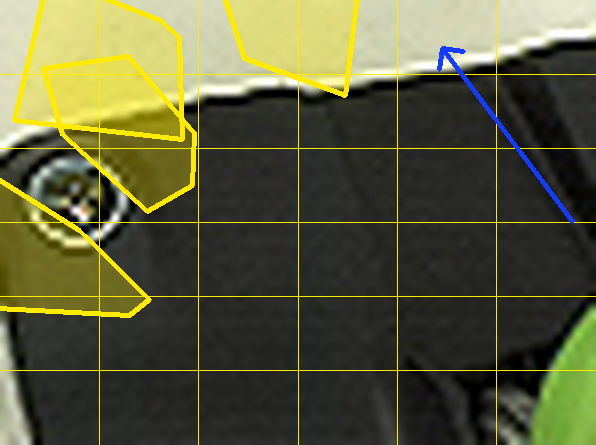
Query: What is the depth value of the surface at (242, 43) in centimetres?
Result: 82.4 centimetres.
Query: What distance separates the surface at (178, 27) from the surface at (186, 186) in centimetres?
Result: 39.5 centimetres.
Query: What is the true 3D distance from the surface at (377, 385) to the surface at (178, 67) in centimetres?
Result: 48.5 centimetres.
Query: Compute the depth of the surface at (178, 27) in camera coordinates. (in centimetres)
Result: 81.2 centimetres.
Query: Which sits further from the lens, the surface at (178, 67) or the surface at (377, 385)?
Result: The surface at (178, 67).
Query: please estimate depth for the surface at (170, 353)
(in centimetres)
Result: 43.8 centimetres.
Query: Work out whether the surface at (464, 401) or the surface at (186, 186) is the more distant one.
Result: The surface at (186, 186).
